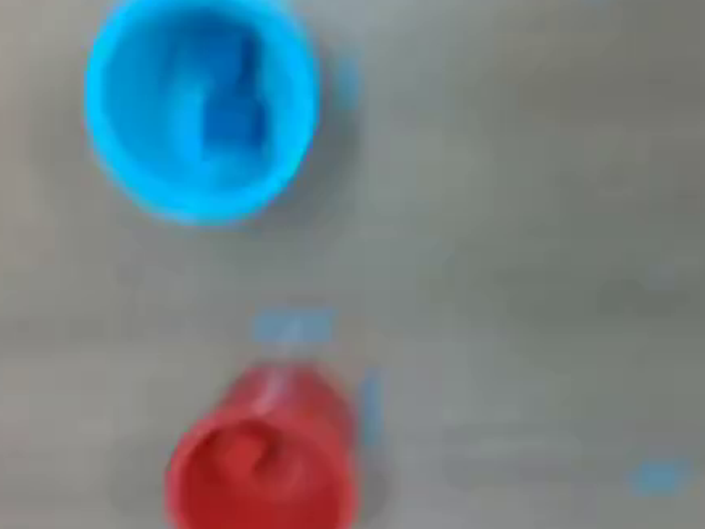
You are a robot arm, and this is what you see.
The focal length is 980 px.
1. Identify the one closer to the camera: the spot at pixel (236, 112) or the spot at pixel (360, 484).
the spot at pixel (236, 112)
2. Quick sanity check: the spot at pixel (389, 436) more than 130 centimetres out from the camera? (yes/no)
no
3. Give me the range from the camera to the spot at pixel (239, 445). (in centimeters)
approximately 54.2 centimetres
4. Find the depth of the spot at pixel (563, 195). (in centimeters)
approximately 49.4 centimetres
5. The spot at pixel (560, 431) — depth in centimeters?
approximately 53.9 centimetres
